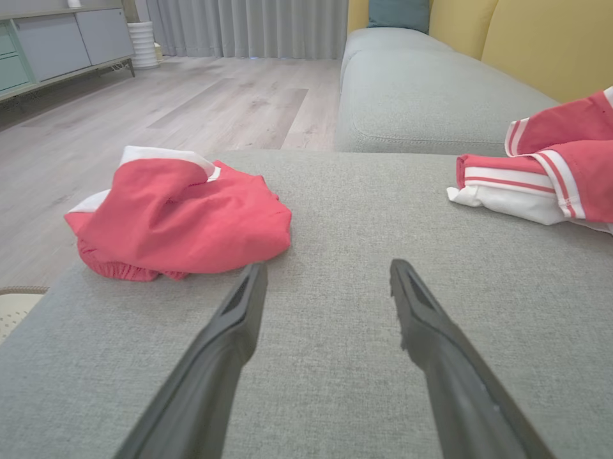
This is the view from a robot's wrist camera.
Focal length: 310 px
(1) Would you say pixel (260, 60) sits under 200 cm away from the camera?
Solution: No.
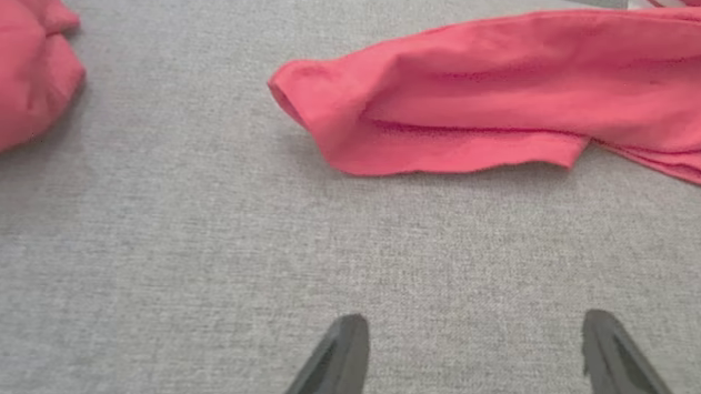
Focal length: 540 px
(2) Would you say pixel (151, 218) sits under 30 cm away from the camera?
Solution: Yes.
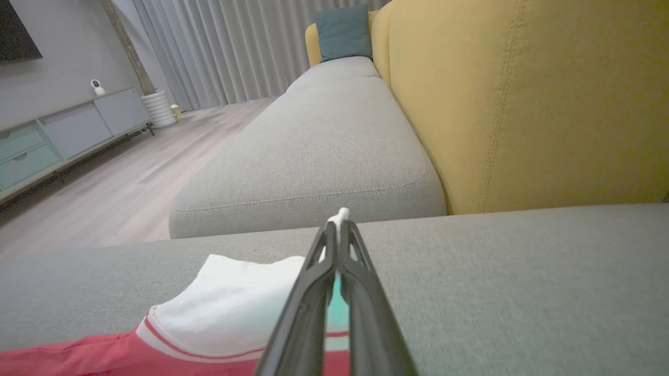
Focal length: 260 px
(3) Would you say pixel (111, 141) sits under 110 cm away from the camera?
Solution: No.
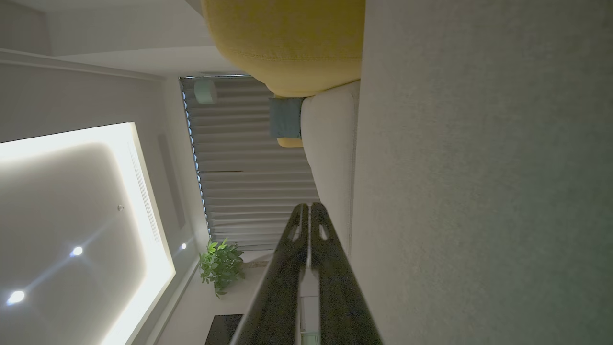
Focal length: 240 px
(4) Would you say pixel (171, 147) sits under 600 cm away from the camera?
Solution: Yes.
